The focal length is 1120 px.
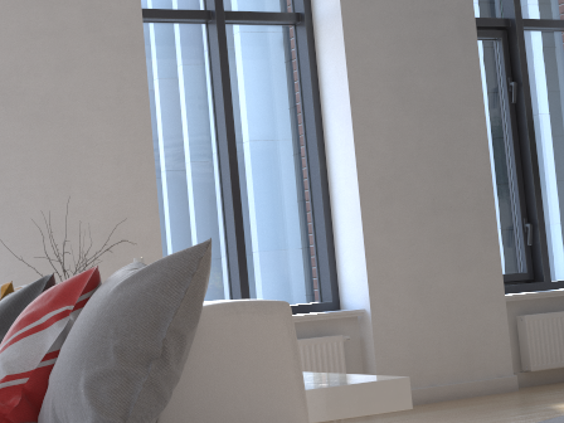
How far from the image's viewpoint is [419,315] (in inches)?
271

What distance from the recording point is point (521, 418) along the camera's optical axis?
227 inches

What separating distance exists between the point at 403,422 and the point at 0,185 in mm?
2467

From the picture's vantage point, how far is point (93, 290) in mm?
2501

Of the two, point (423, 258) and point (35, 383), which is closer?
point (35, 383)

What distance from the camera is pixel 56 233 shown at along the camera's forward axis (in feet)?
19.2

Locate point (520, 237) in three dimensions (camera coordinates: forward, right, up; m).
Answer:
(7.87, 1.64, -0.18)

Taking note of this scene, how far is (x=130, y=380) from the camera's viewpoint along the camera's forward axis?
2156mm

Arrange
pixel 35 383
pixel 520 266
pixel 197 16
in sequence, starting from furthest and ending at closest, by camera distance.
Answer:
pixel 520 266
pixel 197 16
pixel 35 383

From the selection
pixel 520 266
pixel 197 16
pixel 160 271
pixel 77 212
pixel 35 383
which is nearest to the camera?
pixel 160 271

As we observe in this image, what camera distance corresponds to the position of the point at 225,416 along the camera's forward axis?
2.42 m

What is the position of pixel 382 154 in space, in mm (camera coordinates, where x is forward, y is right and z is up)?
(6875, 603, 348)

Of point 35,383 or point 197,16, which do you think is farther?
point 197,16

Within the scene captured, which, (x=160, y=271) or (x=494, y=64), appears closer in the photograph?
(x=160, y=271)

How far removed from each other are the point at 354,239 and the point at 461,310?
82 centimetres

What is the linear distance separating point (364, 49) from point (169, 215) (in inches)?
61.8

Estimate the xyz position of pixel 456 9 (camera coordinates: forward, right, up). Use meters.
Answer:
(7.26, 1.10, 1.29)

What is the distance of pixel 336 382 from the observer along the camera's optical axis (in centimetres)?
284

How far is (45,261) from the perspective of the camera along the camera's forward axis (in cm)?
581

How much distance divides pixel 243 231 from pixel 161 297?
4.56m

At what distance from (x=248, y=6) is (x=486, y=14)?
1.86m

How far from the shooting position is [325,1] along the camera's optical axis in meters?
7.00

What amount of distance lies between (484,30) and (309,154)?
1.67 meters
